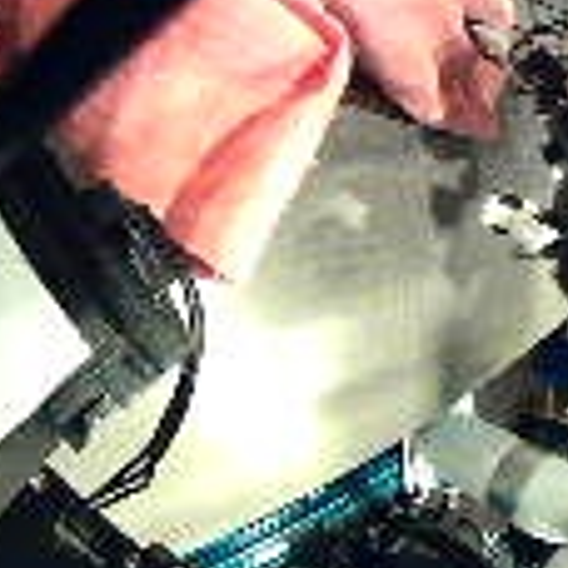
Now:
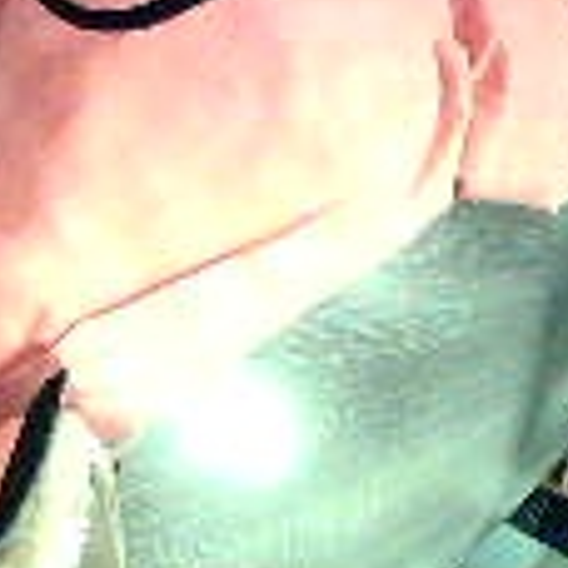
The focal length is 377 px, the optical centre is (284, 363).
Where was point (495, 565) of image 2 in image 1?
[469, 455]
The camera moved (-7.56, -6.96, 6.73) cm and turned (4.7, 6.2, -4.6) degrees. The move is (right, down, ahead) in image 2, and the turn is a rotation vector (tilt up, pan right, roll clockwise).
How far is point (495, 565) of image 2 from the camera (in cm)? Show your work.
In image 1: (469, 455)
Lens distortion: too large to triangulate
Depth by eye: about 36.4 cm
